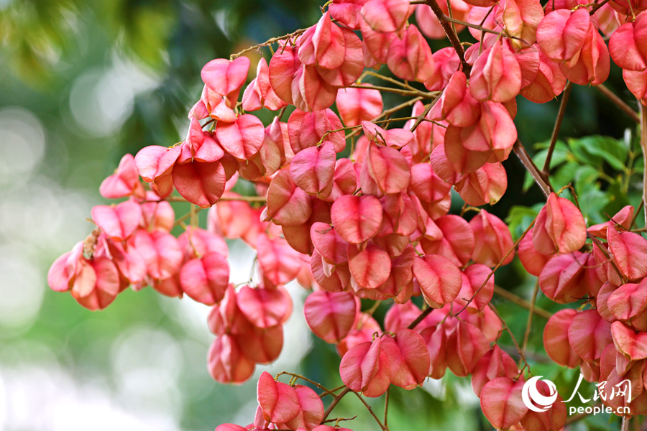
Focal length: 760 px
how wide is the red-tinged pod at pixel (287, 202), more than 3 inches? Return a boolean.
False
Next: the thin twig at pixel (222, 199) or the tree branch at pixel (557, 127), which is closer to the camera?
tree branch
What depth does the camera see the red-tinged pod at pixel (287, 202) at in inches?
19.7
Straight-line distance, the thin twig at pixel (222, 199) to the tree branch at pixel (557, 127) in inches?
12.1
